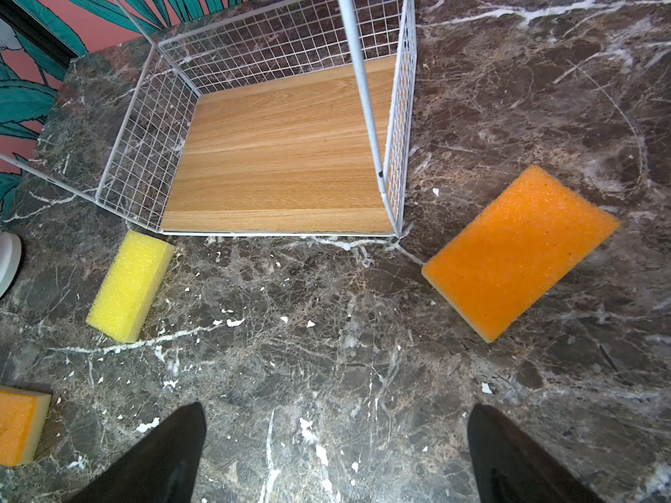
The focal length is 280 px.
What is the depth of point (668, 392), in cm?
17.7
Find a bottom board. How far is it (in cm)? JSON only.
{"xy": [276, 170], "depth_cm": 31.4}
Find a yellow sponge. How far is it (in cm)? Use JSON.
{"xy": [117, 315], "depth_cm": 32.7}
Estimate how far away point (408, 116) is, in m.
0.285
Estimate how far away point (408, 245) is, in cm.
25.7
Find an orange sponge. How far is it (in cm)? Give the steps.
Location: (537, 231)
Endpoints: (455, 308), (576, 194)
Apparent size = sqrt((576 - 455)^2 + (308 - 194)^2) = 166 px
Actual size ≈ 11.7 cm
Distance from the camera = focal length * actual size / apparent size = 280 * 11.7 / 166 = 19.7 cm
